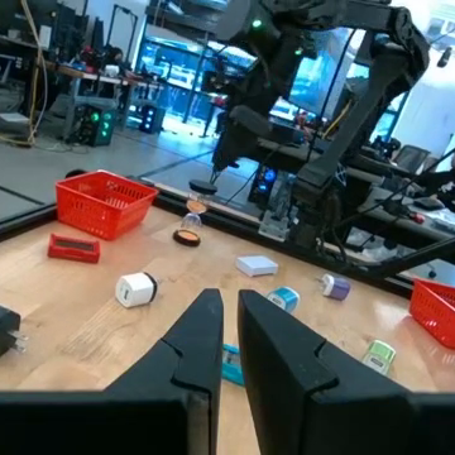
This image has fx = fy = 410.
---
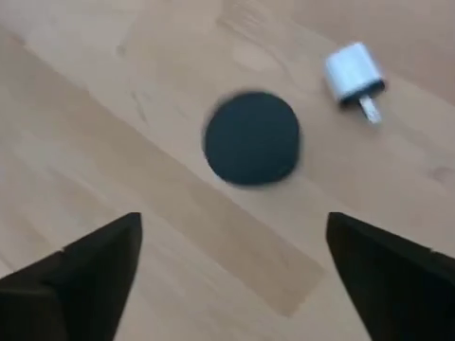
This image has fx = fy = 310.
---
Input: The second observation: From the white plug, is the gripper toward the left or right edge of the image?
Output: left
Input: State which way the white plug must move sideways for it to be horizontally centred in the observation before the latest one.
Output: right
